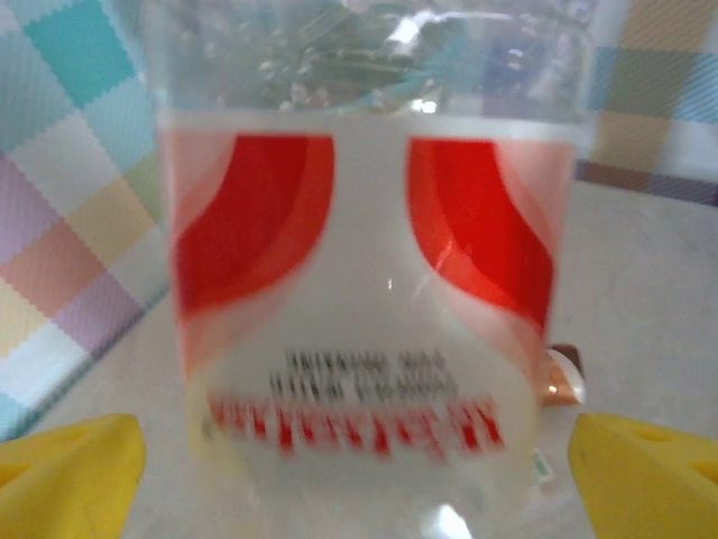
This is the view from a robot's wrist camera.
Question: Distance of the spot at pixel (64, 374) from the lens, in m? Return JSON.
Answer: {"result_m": 0.561}

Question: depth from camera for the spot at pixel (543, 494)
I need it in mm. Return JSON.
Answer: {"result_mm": 386}

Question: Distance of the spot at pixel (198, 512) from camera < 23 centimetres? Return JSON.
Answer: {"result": false}

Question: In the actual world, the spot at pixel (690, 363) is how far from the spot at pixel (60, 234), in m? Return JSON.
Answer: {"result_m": 0.700}

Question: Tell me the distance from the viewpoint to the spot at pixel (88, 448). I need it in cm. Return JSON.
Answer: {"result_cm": 7.5}

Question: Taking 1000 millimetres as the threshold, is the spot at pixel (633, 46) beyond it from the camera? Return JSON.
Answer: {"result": false}

